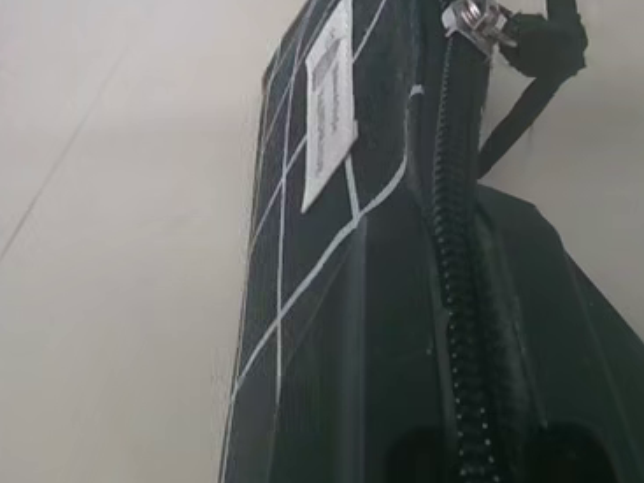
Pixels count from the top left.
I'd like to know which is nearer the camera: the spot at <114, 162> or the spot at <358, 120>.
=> spot at <358, 120>
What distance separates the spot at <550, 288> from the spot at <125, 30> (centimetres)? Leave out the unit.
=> 36.6
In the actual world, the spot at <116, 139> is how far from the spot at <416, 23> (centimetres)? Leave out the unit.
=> 23.5
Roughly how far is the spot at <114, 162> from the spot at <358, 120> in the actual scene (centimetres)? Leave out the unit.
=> 19.8
